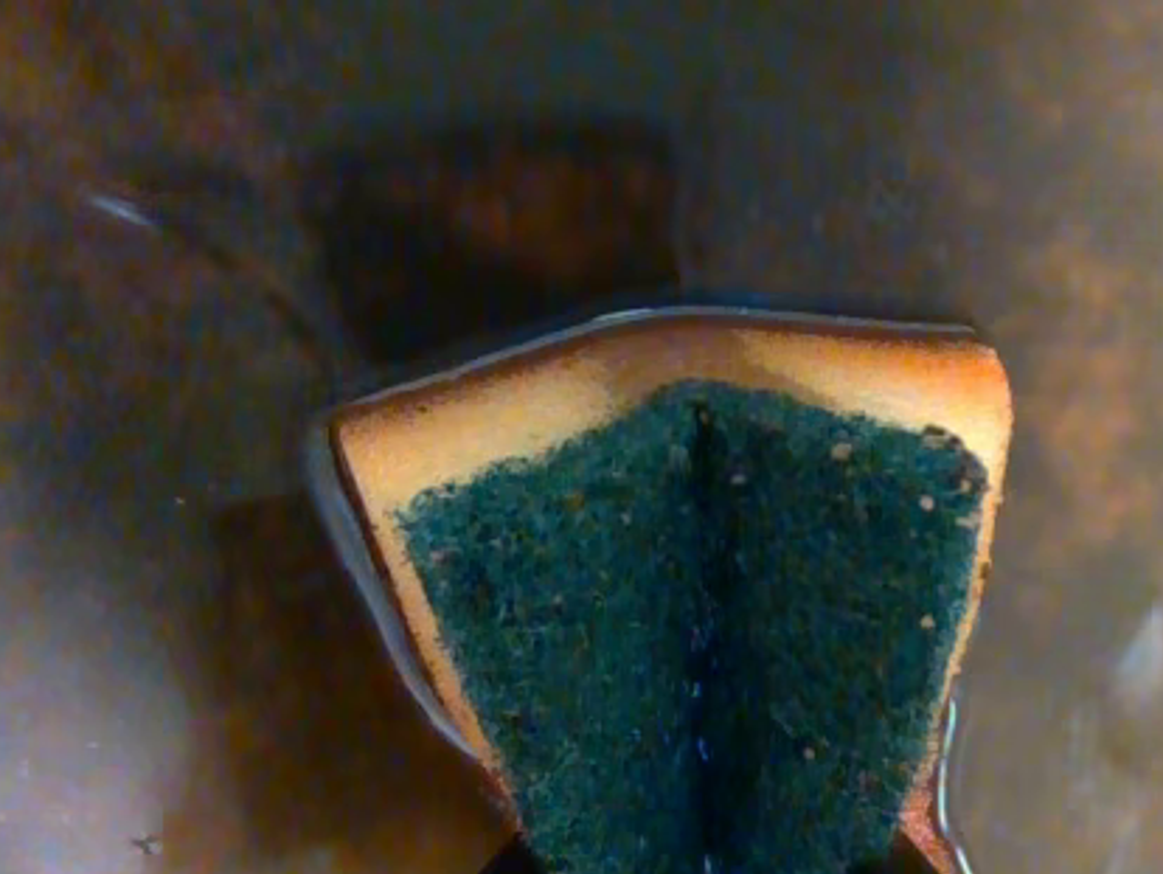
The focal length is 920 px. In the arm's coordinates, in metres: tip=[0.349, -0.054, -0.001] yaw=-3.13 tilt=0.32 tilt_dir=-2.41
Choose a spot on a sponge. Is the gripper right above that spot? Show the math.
Sponge: pixel (703, 608)
Going straight down, the gripper lands at: (701, 831)
Offset right in the image ~ -0.003 m
Offset up in the image ~ 0.029 m
Image right, in the arm's axes = (cos(yaw), sin(yaw)) = (cos(-3.13), sin(-3.13)) = (-1.000, -0.012)
Image up, in the arm's axes = (-sin(yaw), cos(yaw)) = (0.012, -1.000)
Move = offset right * image right + offset up * image up = -0.003 * (-1.000, -0.012) + 0.029 * (0.012, -1.000) = (0.003, -0.029) m
Target = tip + move = (0.349, -0.054) + (0.003, -0.029) = (0.352, -0.083) m
Distance to move = sqrt(0.003**2 + (-0.029)**2) = 0.029 m
Lined up (within 0.02 m)? 0.029 >= 0.02, so no
